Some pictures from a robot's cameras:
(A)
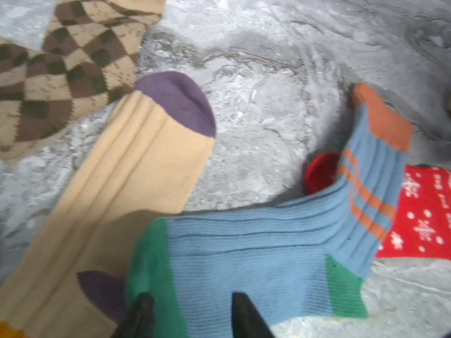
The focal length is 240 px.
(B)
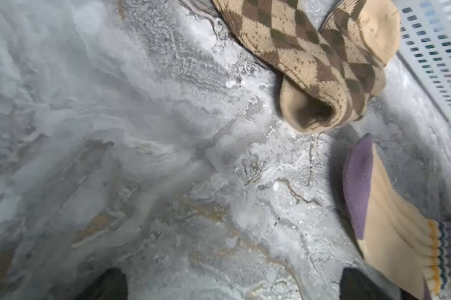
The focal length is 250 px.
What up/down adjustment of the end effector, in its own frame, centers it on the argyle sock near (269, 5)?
Jog 0.088 metres up.
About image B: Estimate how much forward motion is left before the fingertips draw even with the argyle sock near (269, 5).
That'd be 0.122 metres.
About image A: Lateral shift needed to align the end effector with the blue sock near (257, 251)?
Approximately 0.041 metres to the right.
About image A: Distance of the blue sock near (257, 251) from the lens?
I'd say 0.156 metres.
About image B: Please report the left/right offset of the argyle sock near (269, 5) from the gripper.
Just about 0.022 metres to the right.
